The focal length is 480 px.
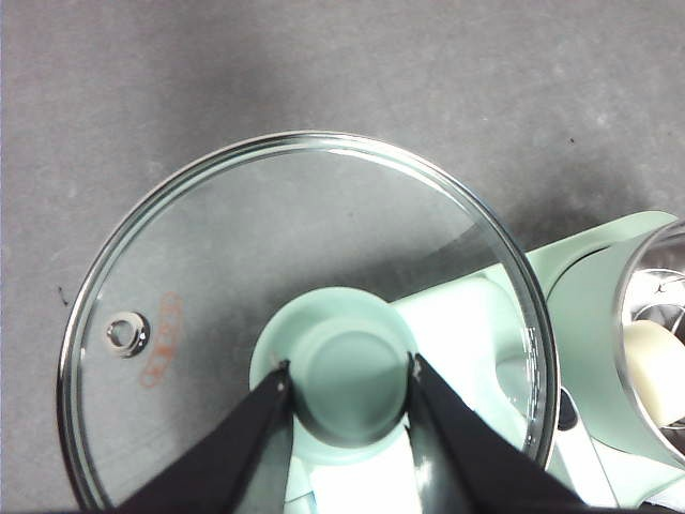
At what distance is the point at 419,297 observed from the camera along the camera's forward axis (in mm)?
323

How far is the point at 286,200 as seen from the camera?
40.3cm

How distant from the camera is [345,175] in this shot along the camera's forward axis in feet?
1.359

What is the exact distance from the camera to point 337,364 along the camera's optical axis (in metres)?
0.112

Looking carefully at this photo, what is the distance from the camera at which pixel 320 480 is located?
291mm

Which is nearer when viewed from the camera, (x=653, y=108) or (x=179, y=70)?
(x=179, y=70)

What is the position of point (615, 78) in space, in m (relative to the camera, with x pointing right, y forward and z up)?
(0.259, 0.477, 0.175)

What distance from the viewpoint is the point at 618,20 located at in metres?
0.492

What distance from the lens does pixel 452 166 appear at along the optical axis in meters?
0.436

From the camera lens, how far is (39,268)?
373mm

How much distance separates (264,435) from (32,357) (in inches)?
13.77

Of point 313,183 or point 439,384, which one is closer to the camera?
point 439,384

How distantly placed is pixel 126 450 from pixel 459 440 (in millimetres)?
348

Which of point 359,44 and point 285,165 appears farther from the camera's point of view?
point 359,44

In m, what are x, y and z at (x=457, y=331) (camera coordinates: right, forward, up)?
(0.070, 0.318, -0.048)

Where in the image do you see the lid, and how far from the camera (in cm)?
[310, 311], 12.5 cm

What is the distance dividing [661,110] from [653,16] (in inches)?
4.22

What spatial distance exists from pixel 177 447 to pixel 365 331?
0.307 m
